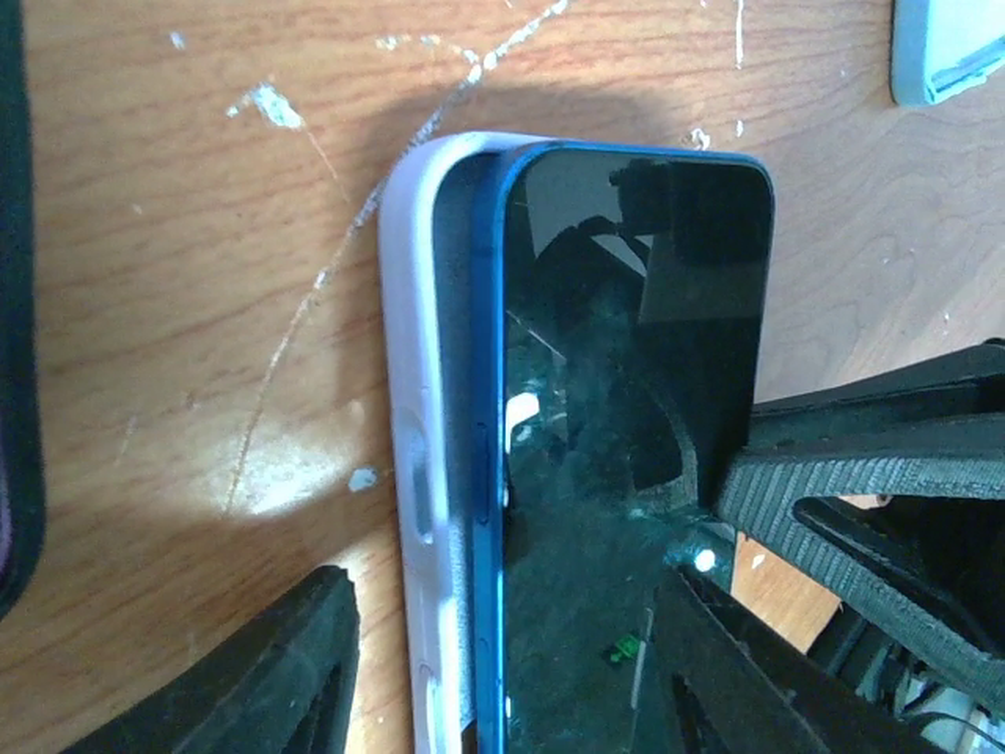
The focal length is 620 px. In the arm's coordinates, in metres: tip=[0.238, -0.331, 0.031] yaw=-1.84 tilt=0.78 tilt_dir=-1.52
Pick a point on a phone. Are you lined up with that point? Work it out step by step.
Phone: at (619, 258)
Going straight down, the gripper lands at: (478, 587)
Gap right in the picture: about 0.026 m
Gap up in the picture: about 0.053 m
Picture right, in the arm's axes = (cos(yaw), sin(yaw)) = (cos(-1.84), sin(-1.84)) = (-0.266, -0.964)
Picture up, in the arm's axes = (-sin(yaw), cos(yaw)) = (0.964, -0.266)
Move = gap right * picture right + gap up * picture up = 0.026 * (-0.266, -0.964) + 0.053 * (0.964, -0.266) = (0.044, -0.039) m
Target = tip + move = (0.238, -0.331) + (0.044, -0.039) = (0.282, -0.370) m
Length of the move = sqrt(0.044^2 + (-0.039)^2) = 0.059 m
Lined up (within 0.02 m)? 0.059 >= 0.02, so no
